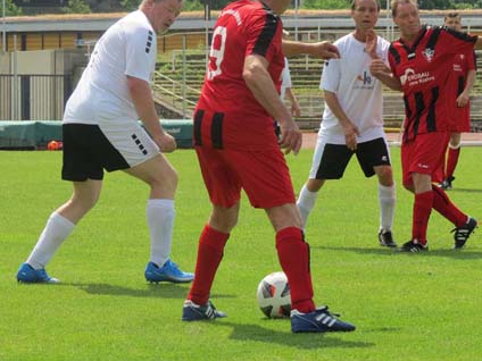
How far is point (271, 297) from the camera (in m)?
8.086
